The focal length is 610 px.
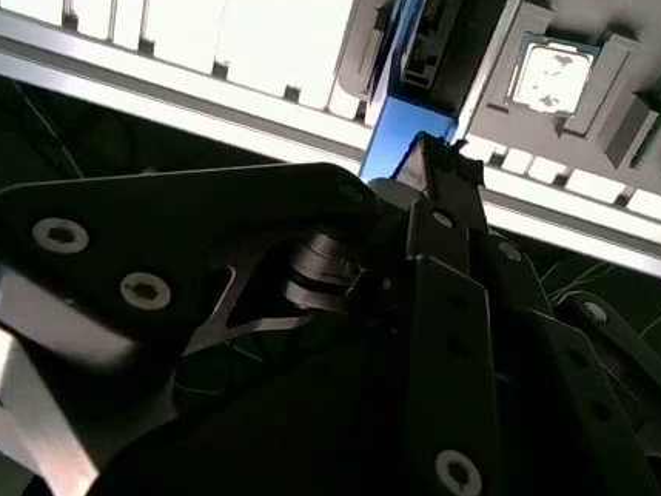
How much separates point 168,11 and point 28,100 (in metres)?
1.063

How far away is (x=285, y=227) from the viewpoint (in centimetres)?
10.1

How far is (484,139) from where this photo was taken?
1.075 feet

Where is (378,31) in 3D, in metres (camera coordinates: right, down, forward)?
(0.023, -0.105, 0.290)

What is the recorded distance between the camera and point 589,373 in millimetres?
88

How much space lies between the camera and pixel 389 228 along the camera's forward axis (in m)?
0.119

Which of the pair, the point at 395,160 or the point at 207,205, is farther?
the point at 395,160

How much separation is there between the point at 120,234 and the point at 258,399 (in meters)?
0.028

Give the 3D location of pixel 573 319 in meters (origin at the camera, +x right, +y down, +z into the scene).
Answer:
(0.047, 0.014, 0.114)

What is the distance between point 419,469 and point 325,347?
2.5cm

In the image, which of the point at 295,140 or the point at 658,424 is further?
the point at 295,140

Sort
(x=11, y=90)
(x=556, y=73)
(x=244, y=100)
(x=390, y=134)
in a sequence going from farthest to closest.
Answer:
(x=11, y=90) → (x=244, y=100) → (x=556, y=73) → (x=390, y=134)

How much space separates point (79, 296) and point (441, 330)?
0.046m

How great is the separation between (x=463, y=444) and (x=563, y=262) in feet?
4.454

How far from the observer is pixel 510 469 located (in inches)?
3.07

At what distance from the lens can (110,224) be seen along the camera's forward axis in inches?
3.23

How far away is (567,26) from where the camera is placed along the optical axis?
28.4 centimetres

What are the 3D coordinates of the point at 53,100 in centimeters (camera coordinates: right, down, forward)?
(-54.0, -28.8, 122.5)

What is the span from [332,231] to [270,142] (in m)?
0.245

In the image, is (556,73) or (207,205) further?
(556,73)

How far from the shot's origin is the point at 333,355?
3.33 inches

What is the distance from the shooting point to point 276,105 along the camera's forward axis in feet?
1.092

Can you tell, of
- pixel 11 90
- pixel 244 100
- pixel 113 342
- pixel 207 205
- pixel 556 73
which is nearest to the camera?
pixel 113 342
